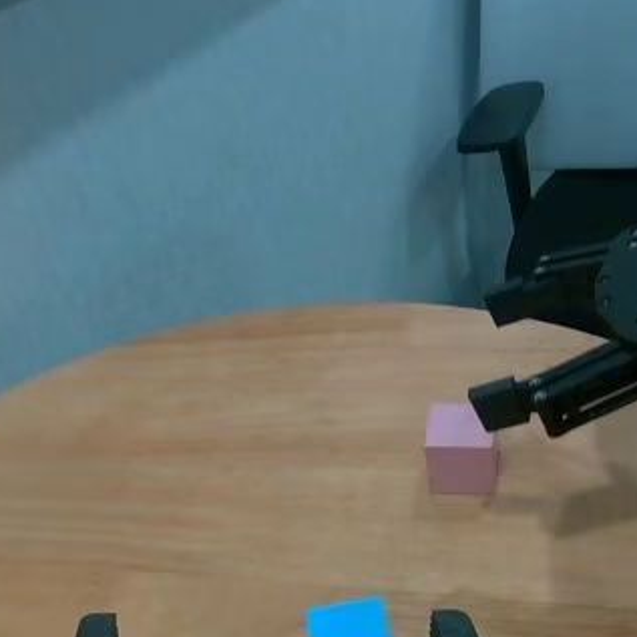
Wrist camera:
Input: Determine whether the pink block is narrower than 0.5 inches. True or false?
Output: False
Input: What depth would a depth sensor at the camera report for the pink block in inches? A rough figure will do.
Output: 14 inches
